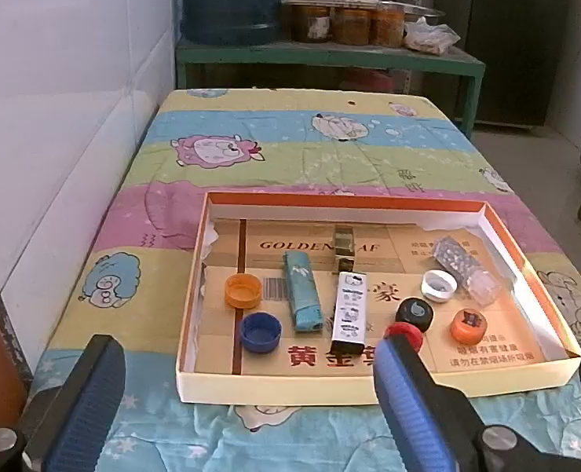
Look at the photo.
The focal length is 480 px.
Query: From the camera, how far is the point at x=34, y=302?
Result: 31.4 cm
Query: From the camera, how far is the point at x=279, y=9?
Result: 113.4 cm
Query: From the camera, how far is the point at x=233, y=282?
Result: 38.5 cm
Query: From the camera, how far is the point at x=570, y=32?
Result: 202.6 cm
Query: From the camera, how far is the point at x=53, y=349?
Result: 32.5 cm
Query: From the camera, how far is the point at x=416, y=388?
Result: 9.8 cm
